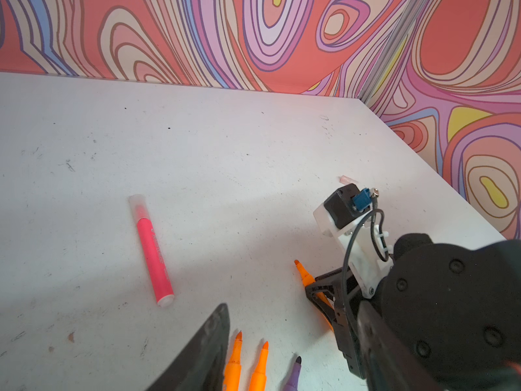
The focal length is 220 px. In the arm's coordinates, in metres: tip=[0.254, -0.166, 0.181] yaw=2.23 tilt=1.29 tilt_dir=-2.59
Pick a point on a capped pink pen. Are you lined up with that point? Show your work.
Capped pink pen: at (151, 250)
Where the gripper would land if it went straight down: (231, 376)
Offset right in the picture ≈ -0.107 m
Offset up in the picture ≈ 0.098 m
Picture right, in the arm's axes = (cos(yaw), sin(yaw)) = (cos(2.23), sin(2.23)) = (-0.612, 0.790)
Picture up, in the arm's axes = (-sin(yaw), cos(yaw)) = (-0.790, -0.612)
Move = offset right × picture right + offset up × picture up = -0.107 × (-0.612, 0.790) + 0.098 × (-0.790, -0.612) = (-0.012, -0.145) m
Target = tip + move = (0.254, -0.166) + (-0.012, -0.145) = (0.242, -0.311) m
Distance to move = √((-0.012)² + (-0.145)²) = 0.145 m
Lined up (within 0.02 m)? 0.145 ≥ 0.02, so no
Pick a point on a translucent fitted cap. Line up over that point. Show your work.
Translucent fitted cap: at (137, 202)
Where the gripper would land if it went straight down: (231, 376)
Offset right in the picture ≈ -0.149 m
Offset up in the picture ≈ 0.157 m
Picture right, in the arm's axes = (cos(yaw), sin(yaw)) = (cos(2.23), sin(2.23)) = (-0.612, 0.790)
Picture up, in the arm's axes = (-sin(yaw), cos(yaw)) = (-0.790, -0.612)
Move = offset right × picture right + offset up × picture up = -0.149 × (-0.612, 0.790) + 0.157 × (-0.790, -0.612) = (-0.033, -0.214) m
Target = tip + move = (0.254, -0.166) + (-0.033, -0.214) = (0.221, -0.380) m
Distance to move = √((-0.033)² + (-0.214)²) = 0.217 m
Already lined up (within 0.02 m)? 0.217 ≥ 0.02, so no
